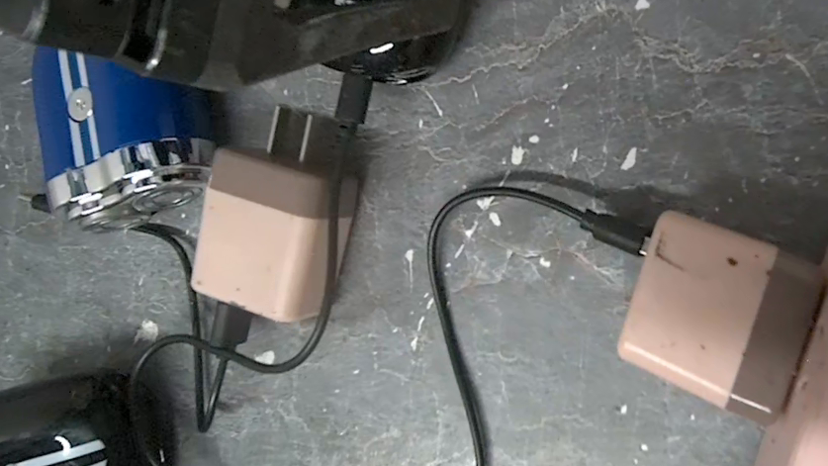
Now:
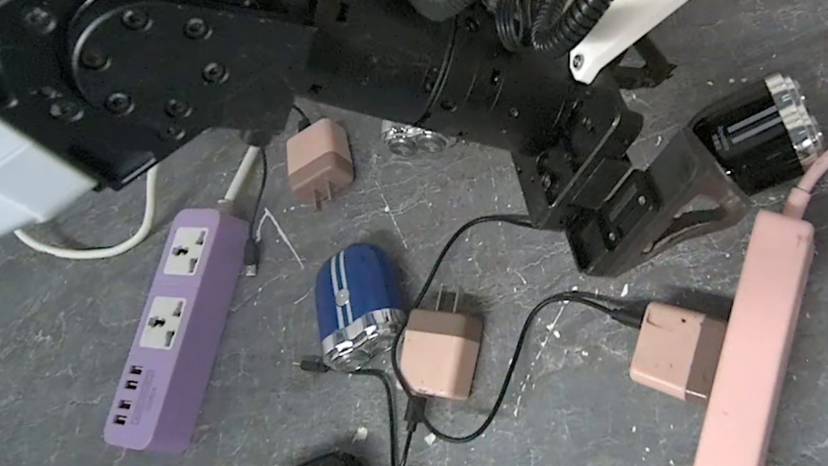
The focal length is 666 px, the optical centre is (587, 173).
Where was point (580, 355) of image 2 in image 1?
[535, 265]
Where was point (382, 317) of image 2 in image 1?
[160, 153]
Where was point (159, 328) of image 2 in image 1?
out of view
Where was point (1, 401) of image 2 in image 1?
out of view
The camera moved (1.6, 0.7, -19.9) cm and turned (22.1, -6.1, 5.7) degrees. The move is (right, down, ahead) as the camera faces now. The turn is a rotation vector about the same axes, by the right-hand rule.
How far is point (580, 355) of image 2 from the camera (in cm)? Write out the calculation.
In image 1: (535, 265)
Lens distortion: small, but non-square pixels can throw off triangulation
Depth: about 38.6 cm
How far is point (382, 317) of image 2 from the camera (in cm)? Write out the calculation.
In image 1: (160, 153)
Lens distortion: small, but non-square pixels can throw off triangulation
Depth: about 40.9 cm
